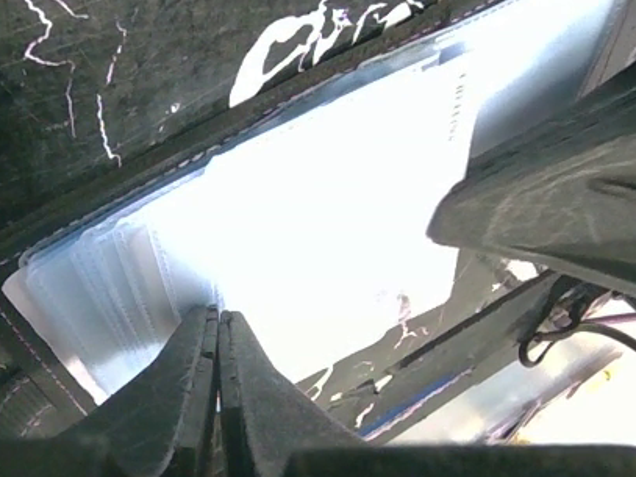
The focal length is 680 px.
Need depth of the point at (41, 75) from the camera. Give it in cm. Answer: Maybe 8.7 centimetres.
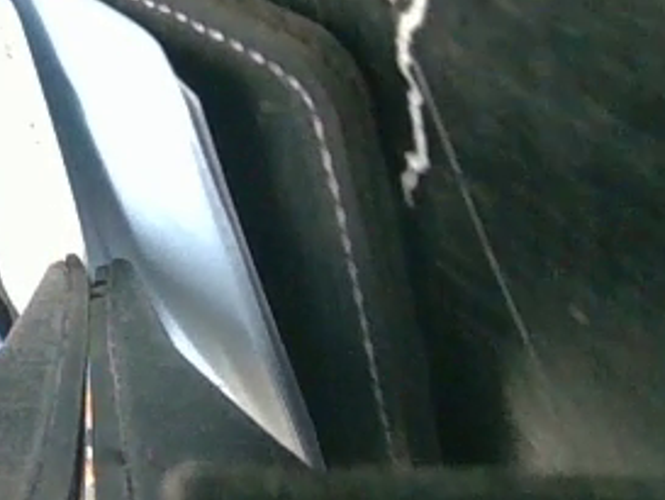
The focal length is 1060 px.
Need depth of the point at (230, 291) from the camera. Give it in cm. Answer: Maybe 11.4 centimetres.
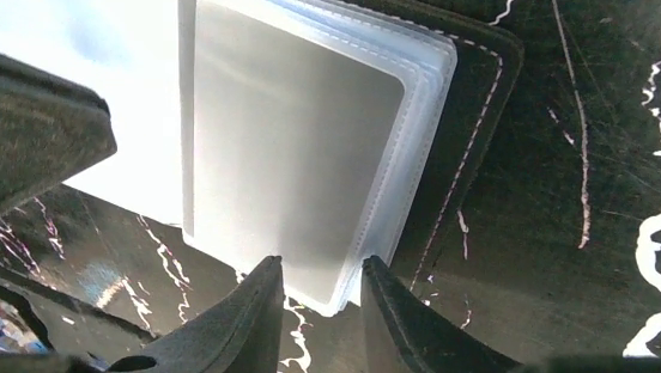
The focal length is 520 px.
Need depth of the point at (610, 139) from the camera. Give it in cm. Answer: Maybe 10.3 centimetres.
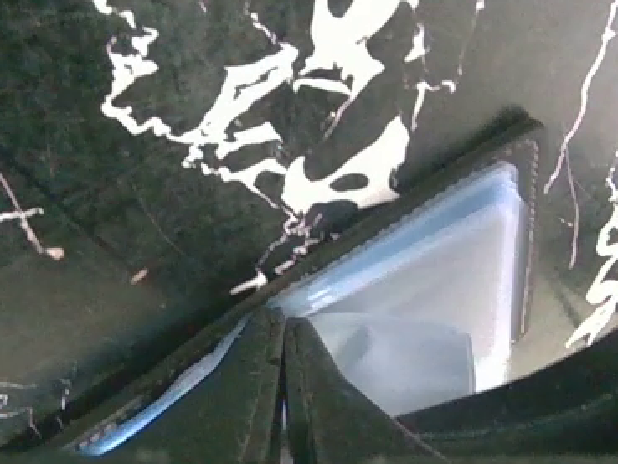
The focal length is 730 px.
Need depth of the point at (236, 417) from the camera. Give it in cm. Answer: Maybe 8.9 centimetres.
